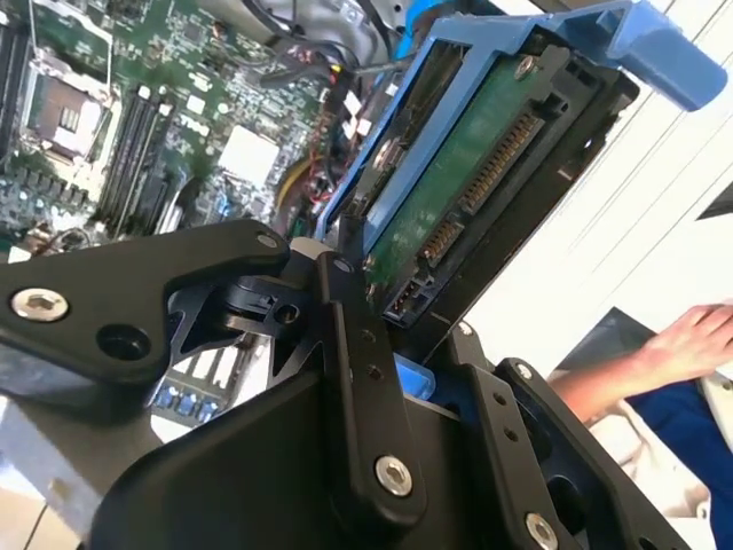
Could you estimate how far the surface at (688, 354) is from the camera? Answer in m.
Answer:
About 0.768 metres.
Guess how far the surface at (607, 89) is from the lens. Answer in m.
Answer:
About 0.091 metres.
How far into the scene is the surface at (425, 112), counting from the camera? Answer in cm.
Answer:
About 15.0 centimetres.
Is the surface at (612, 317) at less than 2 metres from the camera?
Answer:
Yes.
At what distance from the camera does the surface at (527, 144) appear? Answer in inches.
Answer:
About 3.9 inches.
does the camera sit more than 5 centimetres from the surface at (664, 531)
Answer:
Yes.
